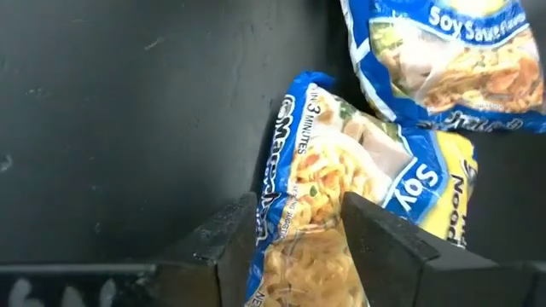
With respect to the gripper tips, the lateral displacement of the yellow-and-blue packet at (293, 184) is 0.3 centimeters left.
Relative to the camera, the yellow-and-blue packet at (293, 184) sits at a depth of 11.1 centimeters.
